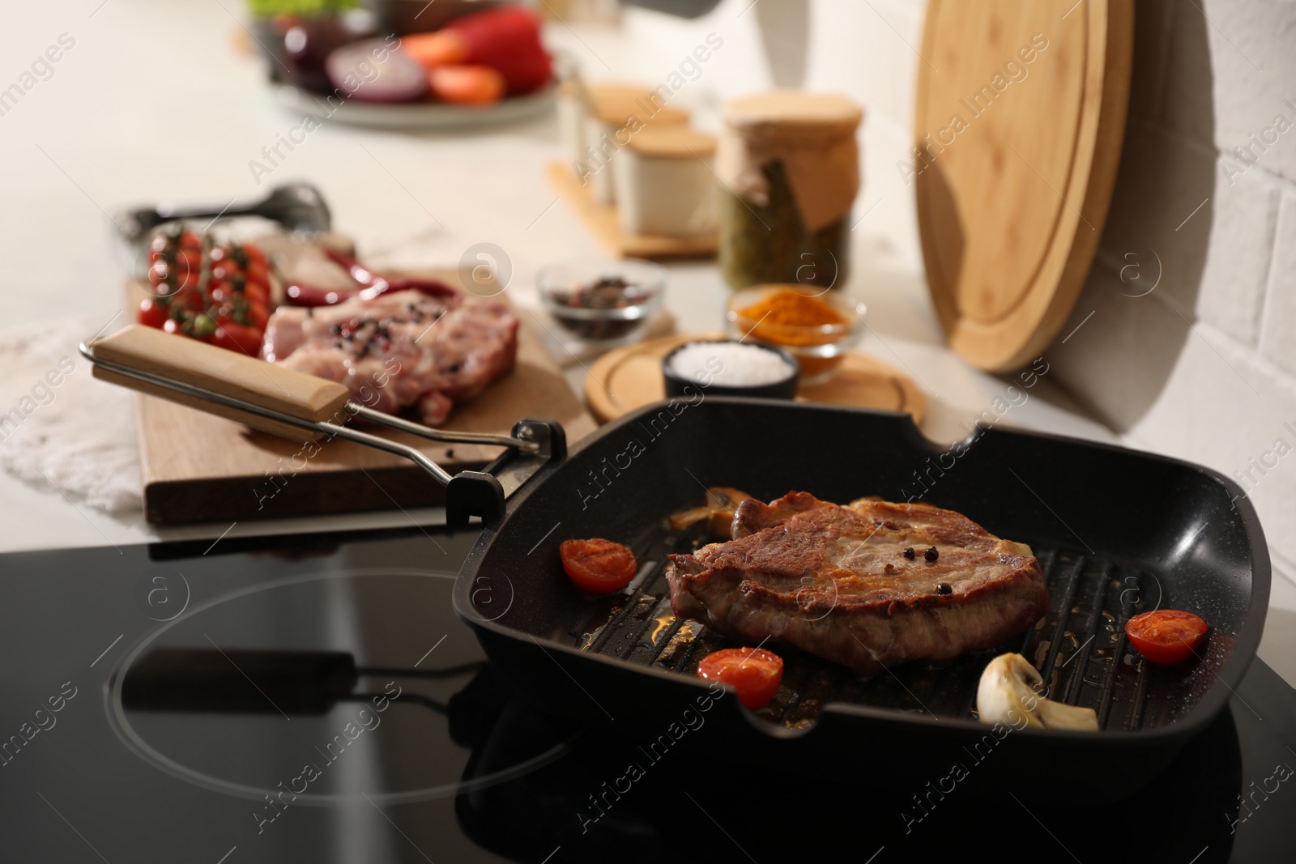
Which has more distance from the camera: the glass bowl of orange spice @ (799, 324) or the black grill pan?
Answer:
the glass bowl of orange spice
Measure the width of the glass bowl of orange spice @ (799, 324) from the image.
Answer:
68 mm
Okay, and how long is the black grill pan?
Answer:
306 mm
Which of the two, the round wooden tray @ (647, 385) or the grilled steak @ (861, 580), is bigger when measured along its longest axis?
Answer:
the round wooden tray
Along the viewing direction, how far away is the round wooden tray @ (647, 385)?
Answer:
882 mm
